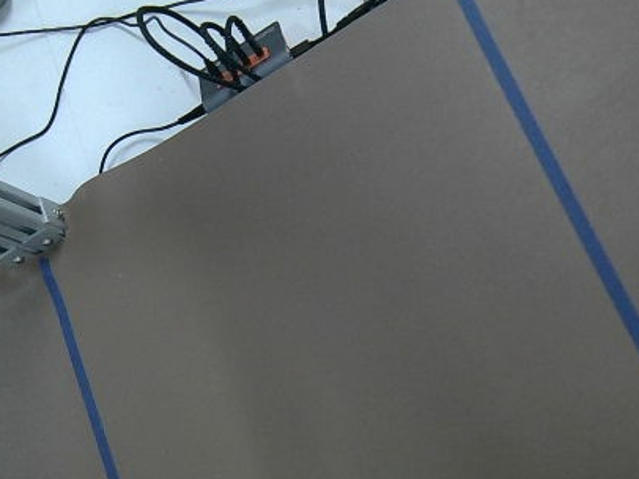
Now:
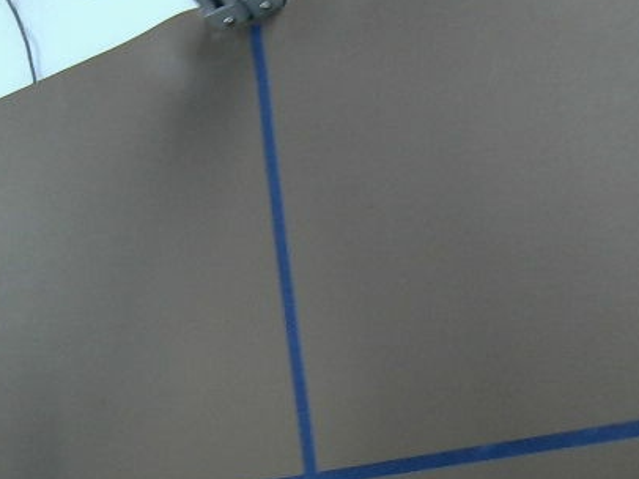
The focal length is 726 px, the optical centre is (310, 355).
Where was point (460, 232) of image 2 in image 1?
[472, 211]
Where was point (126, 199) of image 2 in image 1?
[183, 296]
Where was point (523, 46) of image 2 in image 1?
[465, 27]
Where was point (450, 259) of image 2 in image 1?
[473, 238]
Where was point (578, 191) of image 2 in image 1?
[563, 133]
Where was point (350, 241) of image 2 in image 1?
[381, 258]
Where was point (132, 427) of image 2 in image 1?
out of view
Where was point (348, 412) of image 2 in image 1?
[435, 404]
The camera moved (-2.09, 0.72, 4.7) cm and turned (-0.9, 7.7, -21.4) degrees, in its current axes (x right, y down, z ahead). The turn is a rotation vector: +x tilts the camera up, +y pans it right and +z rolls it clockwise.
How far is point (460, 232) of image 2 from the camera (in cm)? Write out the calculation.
In image 1: (472, 211)
Lens distortion: small
With the camera's turn undone = (472, 211) rotated by (0.9, -7.7, 21.4) degrees = (417, 253)
Shift in x = 417 - 460 = -43 px
Pixels from centre = 417 - 310 = 107 px
Depth = (focal length * move right - pixels from centre * move ahead) / shift = (726 * (-2.09) - 107 * 4.7) / (-43) = (-1517.34 - 502.9) / (-43) = -2020.24 / (-43) = 47.0 cm
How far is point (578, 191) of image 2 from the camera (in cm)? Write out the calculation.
In image 1: (563, 133)
Lens distortion: small
With the camera's turn undone = (563, 133) rotated by (0.9, -7.7, 21.4) degrees = (523, 217)
Shift in x = 523 - 578 = -55 px
Pixels from centre = 523 - 310 = 213 px
Depth = (focal length * move right - pixels from centre * move ahead) / shift = (726 * (-2.09) - 213 * 4.7) / (-55) = (-1517.34 - 1001.1) / (-55) = -2518.44 / (-55) = 45.8 cm
